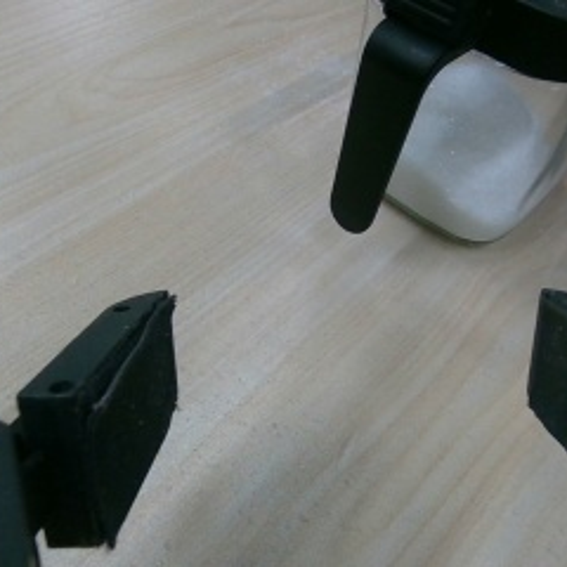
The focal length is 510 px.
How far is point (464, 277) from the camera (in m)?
0.175
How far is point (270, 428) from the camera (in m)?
0.137
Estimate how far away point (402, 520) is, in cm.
12.6
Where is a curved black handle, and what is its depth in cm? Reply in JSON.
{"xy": [407, 55], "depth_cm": 12.0}
